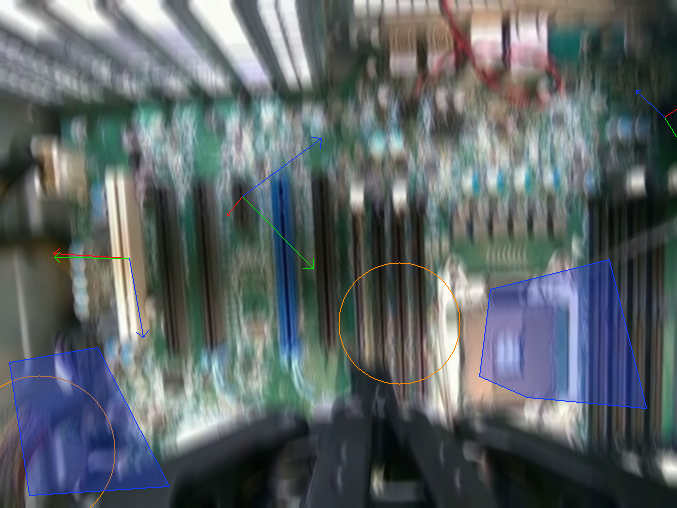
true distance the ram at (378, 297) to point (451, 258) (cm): 4.3
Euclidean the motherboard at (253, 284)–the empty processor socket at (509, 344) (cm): 14.1
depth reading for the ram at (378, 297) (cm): 22.1
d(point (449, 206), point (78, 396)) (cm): 19.3
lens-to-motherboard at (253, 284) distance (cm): 22.4
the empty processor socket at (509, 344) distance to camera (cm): 22.3
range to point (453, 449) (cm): 8.6
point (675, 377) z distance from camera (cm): 22.2
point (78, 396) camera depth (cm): 17.2
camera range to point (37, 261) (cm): 20.6
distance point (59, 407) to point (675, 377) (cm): 29.9
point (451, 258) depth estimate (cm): 22.1
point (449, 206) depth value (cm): 21.9
